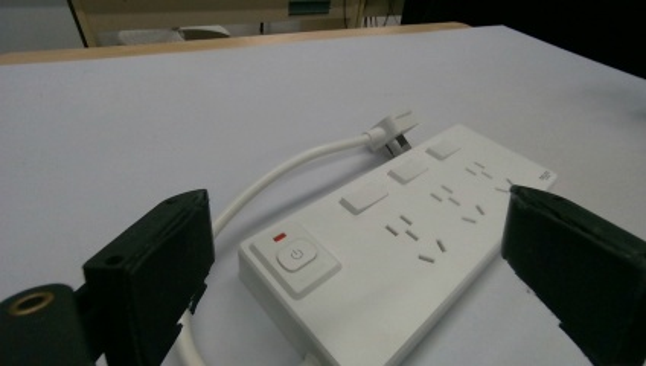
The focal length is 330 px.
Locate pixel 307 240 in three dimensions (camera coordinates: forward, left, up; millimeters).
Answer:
(168, 8, -29)

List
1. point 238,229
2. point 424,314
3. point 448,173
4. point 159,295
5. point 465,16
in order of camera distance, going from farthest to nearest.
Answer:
point 465,16 → point 448,173 → point 238,229 → point 424,314 → point 159,295

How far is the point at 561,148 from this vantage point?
1.033ft

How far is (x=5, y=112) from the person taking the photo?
0.27 m

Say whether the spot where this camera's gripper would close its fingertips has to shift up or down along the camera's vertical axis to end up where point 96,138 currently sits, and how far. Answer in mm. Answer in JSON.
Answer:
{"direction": "up", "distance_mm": 43}

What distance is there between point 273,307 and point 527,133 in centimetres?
30.8

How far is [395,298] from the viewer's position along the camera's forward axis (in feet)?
0.49

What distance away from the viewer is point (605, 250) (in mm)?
64

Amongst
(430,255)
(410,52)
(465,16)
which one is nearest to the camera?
(430,255)

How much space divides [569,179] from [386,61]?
0.861 feet

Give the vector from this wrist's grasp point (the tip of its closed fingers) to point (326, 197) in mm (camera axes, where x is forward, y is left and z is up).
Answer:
(82, 8, -1)

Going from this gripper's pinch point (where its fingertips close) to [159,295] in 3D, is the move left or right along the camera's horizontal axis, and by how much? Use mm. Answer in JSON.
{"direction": "left", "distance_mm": 43}

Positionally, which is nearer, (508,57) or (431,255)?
(431,255)

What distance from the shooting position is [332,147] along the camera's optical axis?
0.22m

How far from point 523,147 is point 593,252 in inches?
11.07

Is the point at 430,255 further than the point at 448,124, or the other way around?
the point at 448,124

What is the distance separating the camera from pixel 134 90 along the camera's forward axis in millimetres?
317

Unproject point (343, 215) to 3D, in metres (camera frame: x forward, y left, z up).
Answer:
(0.186, -0.011, -0.018)

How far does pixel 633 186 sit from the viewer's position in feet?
0.91

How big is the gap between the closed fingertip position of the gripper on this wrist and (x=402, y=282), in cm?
6.6

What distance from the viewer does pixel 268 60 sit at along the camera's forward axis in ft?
1.34

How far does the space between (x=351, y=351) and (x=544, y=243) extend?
86 millimetres

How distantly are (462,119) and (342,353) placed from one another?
0.926 feet

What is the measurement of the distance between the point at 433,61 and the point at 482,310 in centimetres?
38.0

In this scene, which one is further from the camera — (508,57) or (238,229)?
(508,57)

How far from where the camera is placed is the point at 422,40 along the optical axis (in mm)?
533

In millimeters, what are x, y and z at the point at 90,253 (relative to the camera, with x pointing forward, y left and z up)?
(178, 126, -38)
